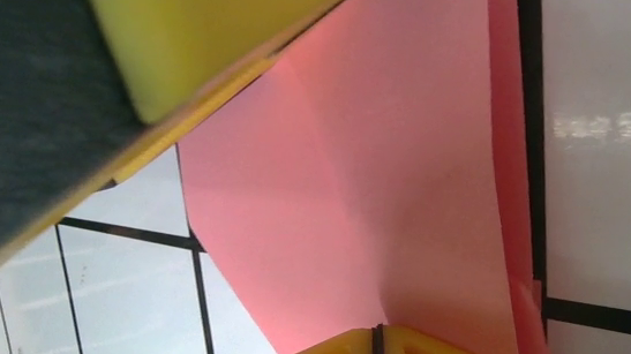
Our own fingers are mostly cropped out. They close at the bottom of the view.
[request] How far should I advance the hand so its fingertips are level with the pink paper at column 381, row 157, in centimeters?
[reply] ~1.7 cm
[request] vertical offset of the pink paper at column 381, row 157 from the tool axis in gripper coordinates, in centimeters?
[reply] up by 3.6 cm
